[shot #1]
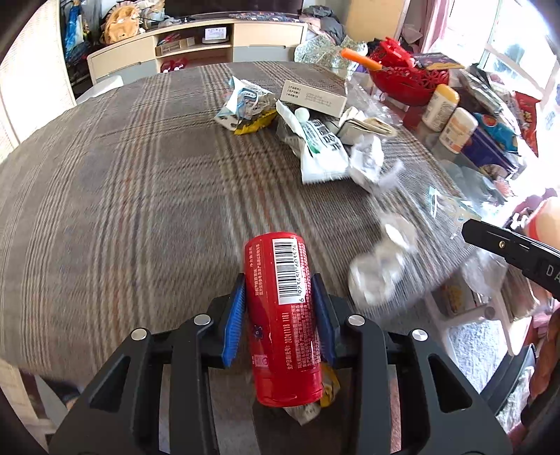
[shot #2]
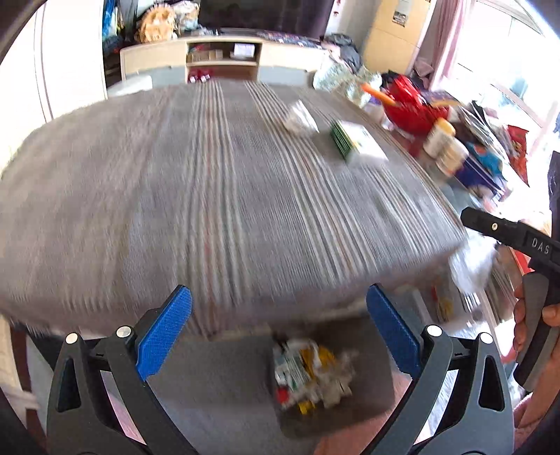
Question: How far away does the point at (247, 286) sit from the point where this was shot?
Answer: 16.2 cm

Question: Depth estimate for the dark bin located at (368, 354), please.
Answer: 32.9 cm

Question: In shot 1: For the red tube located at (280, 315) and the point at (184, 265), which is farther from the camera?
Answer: the point at (184, 265)

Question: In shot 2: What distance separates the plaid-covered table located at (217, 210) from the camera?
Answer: 20.0 cm

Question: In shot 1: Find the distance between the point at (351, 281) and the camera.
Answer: 13.5 cm

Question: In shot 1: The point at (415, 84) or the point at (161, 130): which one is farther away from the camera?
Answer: the point at (415, 84)

